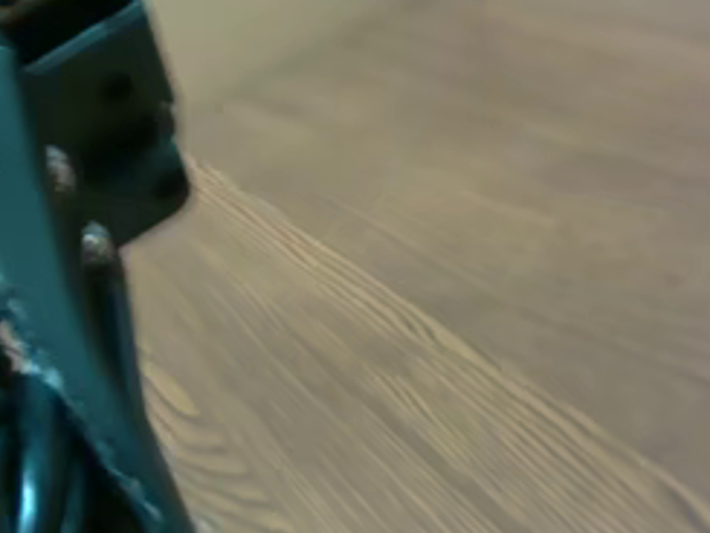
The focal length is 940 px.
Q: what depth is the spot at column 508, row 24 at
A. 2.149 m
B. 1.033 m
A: B
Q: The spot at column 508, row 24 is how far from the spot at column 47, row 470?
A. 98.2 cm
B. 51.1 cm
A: A
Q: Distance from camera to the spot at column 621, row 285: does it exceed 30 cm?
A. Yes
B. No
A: A
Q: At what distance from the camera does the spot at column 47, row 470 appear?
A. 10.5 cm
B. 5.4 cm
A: A
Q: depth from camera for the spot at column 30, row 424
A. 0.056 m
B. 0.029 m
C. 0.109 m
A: C
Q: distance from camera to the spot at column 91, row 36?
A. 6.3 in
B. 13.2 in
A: A
